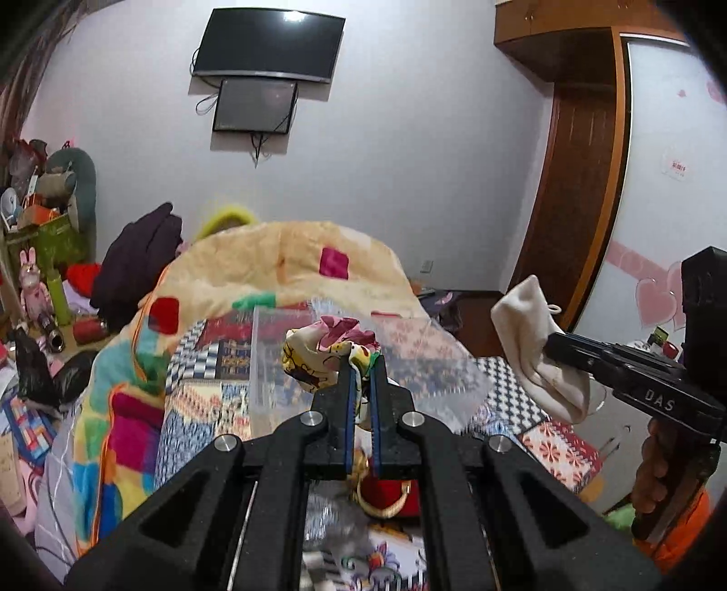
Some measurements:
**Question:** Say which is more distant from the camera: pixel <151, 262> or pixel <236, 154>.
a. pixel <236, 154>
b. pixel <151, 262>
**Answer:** a. pixel <236, 154>

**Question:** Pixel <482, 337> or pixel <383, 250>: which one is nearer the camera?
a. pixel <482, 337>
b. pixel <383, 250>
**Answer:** b. pixel <383, 250>

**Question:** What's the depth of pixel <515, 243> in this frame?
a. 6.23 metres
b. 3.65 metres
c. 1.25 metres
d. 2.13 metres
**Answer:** d. 2.13 metres

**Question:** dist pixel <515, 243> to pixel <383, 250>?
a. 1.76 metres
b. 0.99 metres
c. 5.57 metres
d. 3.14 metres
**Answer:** a. 1.76 metres

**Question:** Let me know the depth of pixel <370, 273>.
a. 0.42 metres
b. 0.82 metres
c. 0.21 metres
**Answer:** b. 0.82 metres

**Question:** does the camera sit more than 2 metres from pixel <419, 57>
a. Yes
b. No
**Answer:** b. No

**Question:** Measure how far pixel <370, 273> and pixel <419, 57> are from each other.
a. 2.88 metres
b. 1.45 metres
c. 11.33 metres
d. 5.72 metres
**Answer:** b. 1.45 metres

